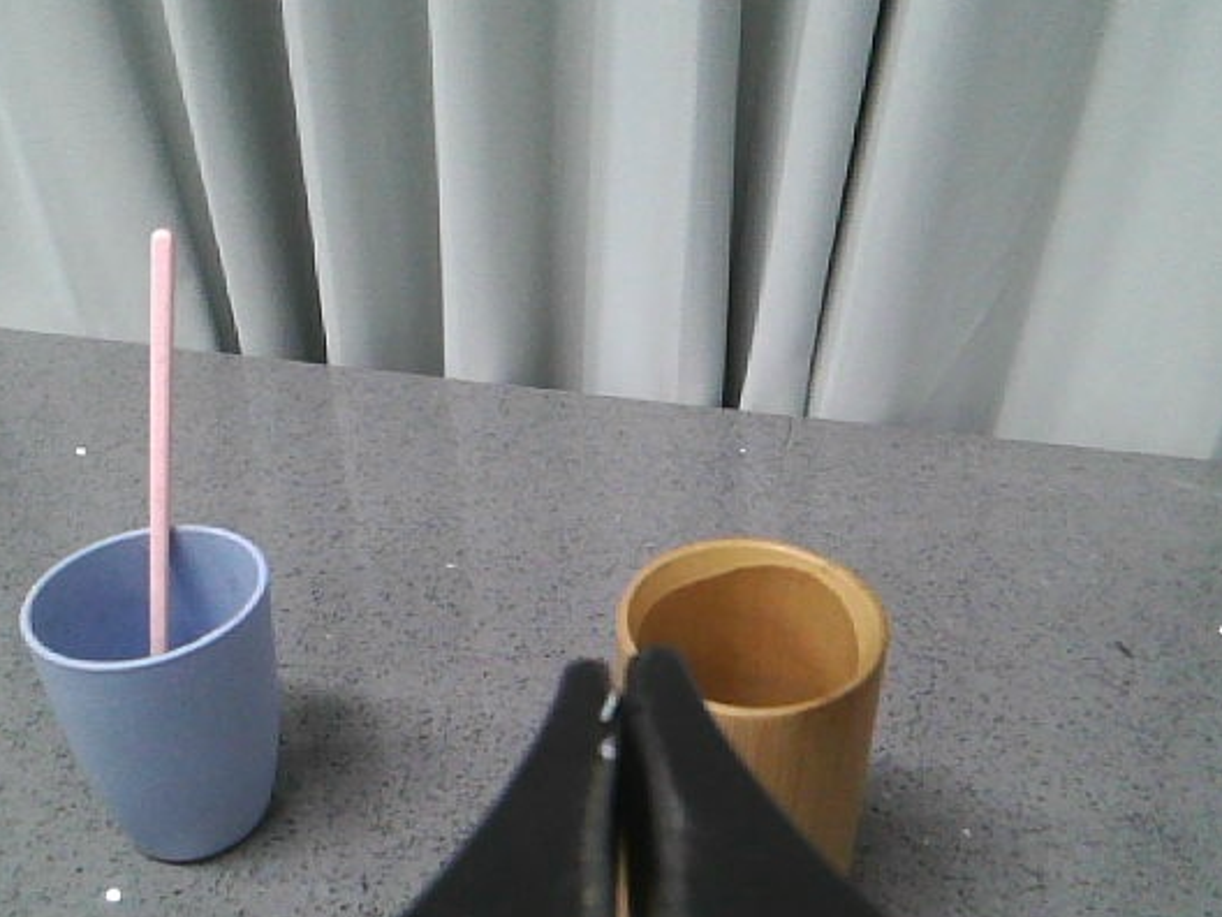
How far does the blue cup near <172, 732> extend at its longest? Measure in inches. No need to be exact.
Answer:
5 inches
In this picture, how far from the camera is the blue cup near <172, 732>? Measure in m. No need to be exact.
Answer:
0.37 metres
